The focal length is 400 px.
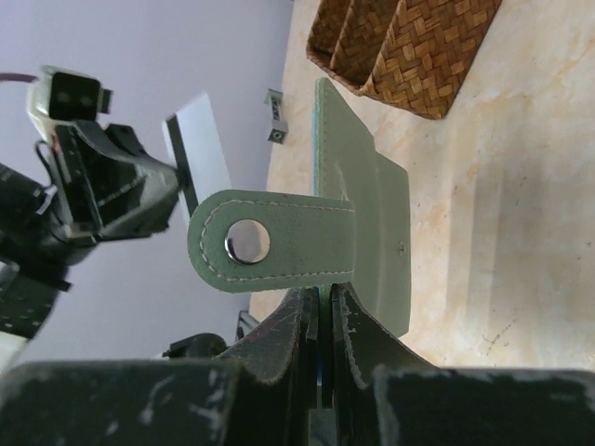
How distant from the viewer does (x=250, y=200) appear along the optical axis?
9.6 centimetres

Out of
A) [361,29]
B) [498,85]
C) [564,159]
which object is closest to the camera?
[564,159]

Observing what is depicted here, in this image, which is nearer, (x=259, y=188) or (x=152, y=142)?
(x=152, y=142)

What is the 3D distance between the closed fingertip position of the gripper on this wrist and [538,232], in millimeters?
155

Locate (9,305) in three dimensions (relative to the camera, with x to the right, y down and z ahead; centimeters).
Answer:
(-26.4, 7.6, 39.4)

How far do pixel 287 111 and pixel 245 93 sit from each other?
150 mm

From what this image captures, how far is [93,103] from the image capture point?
1.244 feet

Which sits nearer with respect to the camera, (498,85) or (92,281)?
(498,85)

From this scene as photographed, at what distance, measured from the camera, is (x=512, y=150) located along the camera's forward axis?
254 mm

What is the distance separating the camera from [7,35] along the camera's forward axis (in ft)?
2.442

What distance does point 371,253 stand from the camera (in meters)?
0.167

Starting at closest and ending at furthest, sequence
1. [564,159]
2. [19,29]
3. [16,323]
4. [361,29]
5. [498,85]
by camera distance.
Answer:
[564,159]
[498,85]
[361,29]
[16,323]
[19,29]

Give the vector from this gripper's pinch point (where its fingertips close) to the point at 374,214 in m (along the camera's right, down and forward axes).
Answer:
(0.023, -0.025, 0.024)

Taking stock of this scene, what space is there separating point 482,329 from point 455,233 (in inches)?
2.91

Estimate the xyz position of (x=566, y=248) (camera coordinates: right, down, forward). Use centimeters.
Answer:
(14.9, 1.4, 20.8)

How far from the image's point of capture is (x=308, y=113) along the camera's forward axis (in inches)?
26.03

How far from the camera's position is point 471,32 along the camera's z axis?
28.9 centimetres

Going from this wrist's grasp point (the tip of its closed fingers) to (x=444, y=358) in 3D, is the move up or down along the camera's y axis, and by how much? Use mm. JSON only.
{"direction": "down", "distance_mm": 78}

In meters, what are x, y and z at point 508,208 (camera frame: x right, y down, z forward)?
(0.137, -0.009, 0.250)

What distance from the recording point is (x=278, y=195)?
102 mm

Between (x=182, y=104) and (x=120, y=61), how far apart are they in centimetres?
13.3

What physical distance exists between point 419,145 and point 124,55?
677 millimetres

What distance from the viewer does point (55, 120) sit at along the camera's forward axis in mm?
359

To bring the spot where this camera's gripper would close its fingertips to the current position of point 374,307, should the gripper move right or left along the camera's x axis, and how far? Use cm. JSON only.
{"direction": "right", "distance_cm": 2.2}

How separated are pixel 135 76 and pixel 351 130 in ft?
2.549

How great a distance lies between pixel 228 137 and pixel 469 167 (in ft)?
2.132
